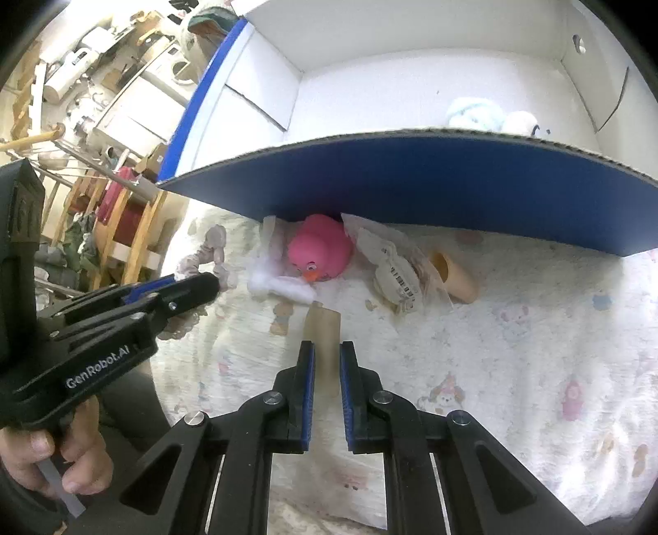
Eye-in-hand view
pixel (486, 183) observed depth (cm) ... 7.8
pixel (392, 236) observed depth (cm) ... 13.0
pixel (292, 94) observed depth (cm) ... 23.6
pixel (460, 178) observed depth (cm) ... 8.1
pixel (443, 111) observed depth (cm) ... 15.9
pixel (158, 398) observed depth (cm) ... 23.9
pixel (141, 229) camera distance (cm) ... 115.4
